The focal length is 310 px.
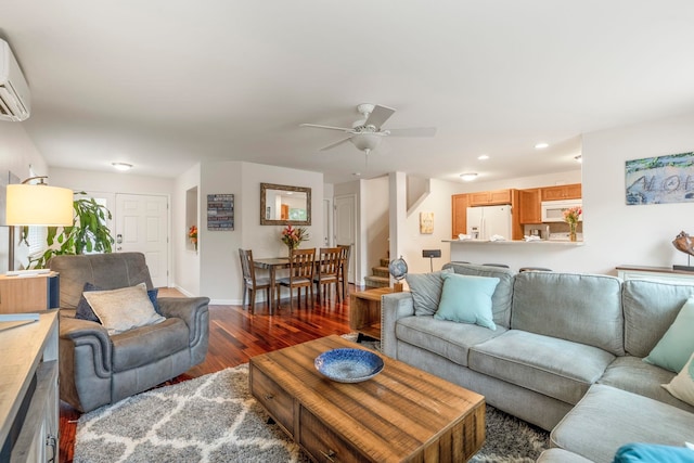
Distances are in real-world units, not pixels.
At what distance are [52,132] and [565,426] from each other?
201 inches

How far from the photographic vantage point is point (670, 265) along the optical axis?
10.1 ft

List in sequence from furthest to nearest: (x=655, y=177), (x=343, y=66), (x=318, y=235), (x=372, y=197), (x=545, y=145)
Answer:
(x=372, y=197), (x=318, y=235), (x=545, y=145), (x=655, y=177), (x=343, y=66)

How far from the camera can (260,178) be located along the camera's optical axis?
16.8 ft

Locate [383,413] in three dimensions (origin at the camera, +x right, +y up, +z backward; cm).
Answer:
(16, -79, -135)

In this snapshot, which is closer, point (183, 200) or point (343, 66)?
point (343, 66)

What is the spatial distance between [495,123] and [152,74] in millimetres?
3118

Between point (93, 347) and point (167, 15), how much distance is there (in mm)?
1962

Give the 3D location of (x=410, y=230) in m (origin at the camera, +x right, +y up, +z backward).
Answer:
(1.33, 0.02, -6.50)

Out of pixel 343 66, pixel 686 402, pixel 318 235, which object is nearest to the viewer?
pixel 686 402

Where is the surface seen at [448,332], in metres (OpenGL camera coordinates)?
(0.73, -0.73, -2.24)

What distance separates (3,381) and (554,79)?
3331 millimetres

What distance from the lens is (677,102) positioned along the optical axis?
108 inches

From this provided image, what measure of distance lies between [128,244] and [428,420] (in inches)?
260

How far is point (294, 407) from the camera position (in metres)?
1.52

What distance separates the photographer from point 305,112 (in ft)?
9.56

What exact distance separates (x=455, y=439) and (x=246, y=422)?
124 centimetres

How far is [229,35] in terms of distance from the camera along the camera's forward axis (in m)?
1.78

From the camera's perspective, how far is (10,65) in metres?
1.80

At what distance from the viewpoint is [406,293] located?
2795 millimetres

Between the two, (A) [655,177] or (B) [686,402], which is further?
(A) [655,177]

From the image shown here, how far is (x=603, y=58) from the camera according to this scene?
6.72 feet

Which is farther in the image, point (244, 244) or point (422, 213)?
point (422, 213)
